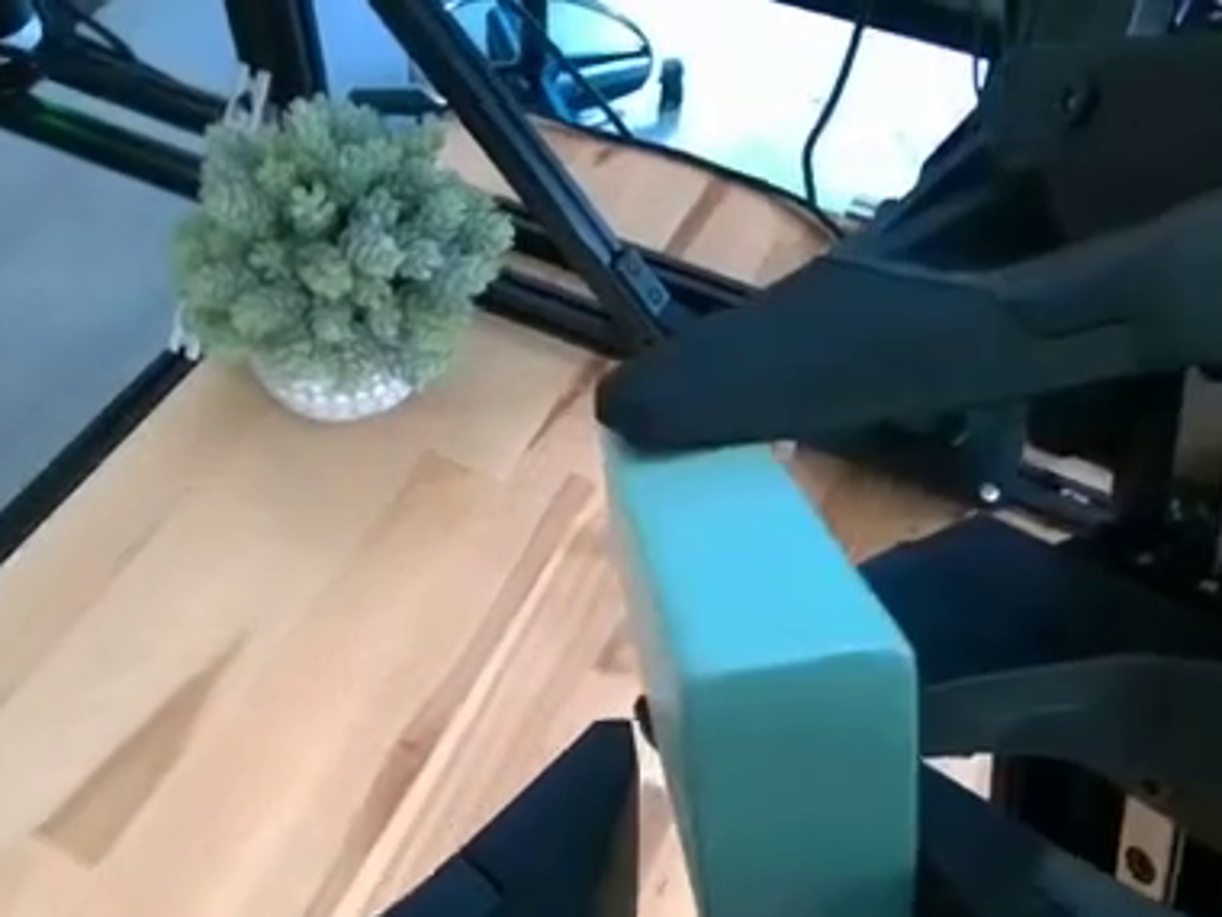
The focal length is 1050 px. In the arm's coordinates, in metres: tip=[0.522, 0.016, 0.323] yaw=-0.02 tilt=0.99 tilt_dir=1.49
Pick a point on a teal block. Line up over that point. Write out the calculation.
Teal block: at (770, 715)
Going straight down, the gripper lands at: (734, 757)
Error right in the image ≈ -0.005 m, after correcting for the viewing angle (in raw pixels, the point is right of the landing spot)
Error up in the image ≈ -0.015 m, after correcting for the viewing angle (in raw pixels, the point is above the landing spot)
Image right, in the arm's axes = (cos(yaw), sin(yaw)) = (cos(-0.02), sin(-0.02)) = (1.000, -0.020)
Image up, in the arm's axes = (-sin(yaw), cos(yaw)) = (0.020, 1.000)
Move = error right × image right + error up × image up = -0.005 × (1.000, -0.020) + (-0.015) × (0.020, 1.000) = (-0.005, -0.015) m
Target = tip + move = (0.522, 0.016) + (-0.005, -0.015) = (0.517, 0.001) m
Distance to move = √((-0.005)² + (-0.015)²) = 0.016 m
Lined up already (within 0.02 m)? 0.016 < 0.02, so yes
